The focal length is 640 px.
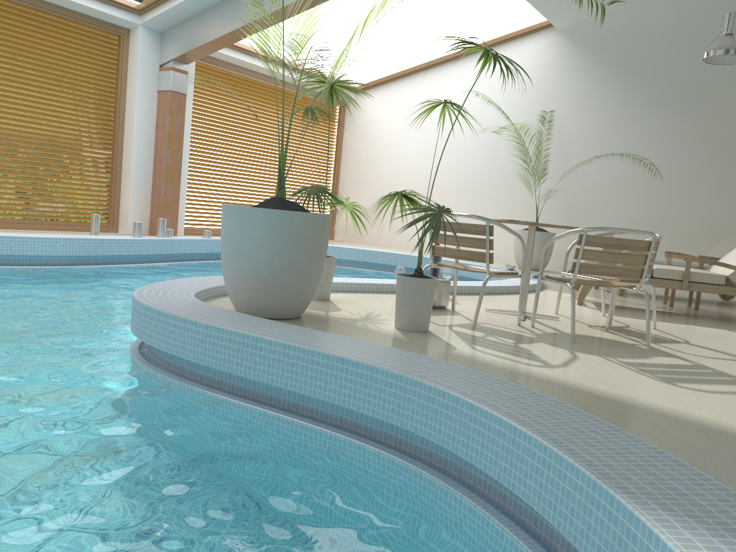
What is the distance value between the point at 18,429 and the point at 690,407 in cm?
268

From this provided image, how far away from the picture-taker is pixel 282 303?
3.69 m

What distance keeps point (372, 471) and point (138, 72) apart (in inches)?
337

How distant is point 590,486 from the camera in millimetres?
1596

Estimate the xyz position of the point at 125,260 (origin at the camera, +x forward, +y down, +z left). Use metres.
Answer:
(7.99, -0.19, 3.04)

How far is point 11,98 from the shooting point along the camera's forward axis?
838cm

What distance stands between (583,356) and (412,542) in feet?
6.66

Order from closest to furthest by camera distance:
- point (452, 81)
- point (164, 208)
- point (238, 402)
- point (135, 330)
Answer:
point (238, 402) → point (135, 330) → point (164, 208) → point (452, 81)

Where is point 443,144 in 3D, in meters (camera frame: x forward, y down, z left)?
(12.47, -2.57, -1.47)

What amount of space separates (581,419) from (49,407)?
211cm

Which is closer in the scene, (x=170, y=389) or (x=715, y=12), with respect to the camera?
(x=170, y=389)

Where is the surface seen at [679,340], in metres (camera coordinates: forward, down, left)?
(4.48, 0.45, -2.19)

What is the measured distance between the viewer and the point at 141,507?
190 cm

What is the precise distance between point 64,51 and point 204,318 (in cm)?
741

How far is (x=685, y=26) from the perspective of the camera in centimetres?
1001

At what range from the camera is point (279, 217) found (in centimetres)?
356

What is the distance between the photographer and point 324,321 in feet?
12.6

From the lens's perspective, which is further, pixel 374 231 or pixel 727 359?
pixel 374 231

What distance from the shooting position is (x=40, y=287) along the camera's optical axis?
563 centimetres

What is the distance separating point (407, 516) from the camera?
2005 mm

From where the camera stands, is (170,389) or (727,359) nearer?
(170,389)

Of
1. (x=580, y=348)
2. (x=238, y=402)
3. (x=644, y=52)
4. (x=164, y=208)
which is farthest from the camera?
(x=644, y=52)

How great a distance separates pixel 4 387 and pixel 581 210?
9.86 meters
